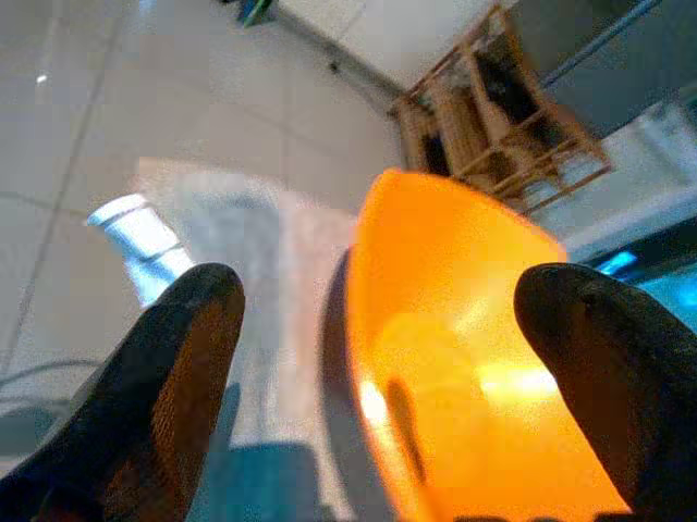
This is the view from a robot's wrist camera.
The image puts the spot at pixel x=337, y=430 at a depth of 0.17 m.
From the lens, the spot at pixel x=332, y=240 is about 0.22 m away.
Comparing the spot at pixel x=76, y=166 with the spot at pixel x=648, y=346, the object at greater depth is the spot at pixel x=76, y=166.
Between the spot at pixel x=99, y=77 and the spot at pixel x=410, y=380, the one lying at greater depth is the spot at pixel x=99, y=77.
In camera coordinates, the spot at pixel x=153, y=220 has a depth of 0.26 m.
